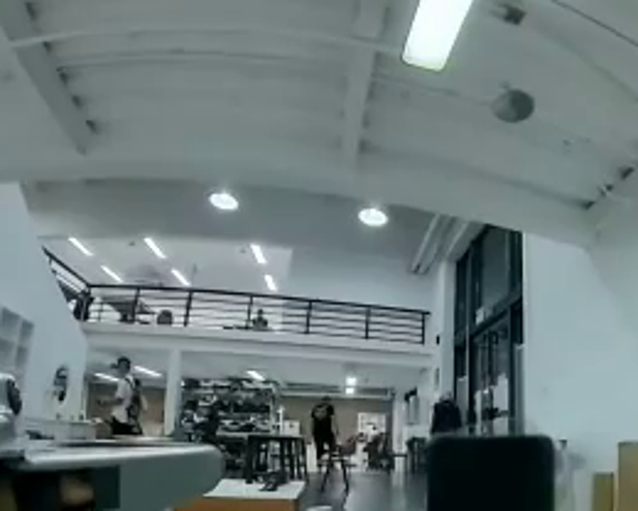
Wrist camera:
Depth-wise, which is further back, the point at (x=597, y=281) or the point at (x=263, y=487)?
point at (x=597, y=281)
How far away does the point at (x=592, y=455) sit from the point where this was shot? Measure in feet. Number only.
6.1
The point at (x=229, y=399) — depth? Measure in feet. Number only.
24.2
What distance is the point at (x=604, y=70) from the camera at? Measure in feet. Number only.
5.2
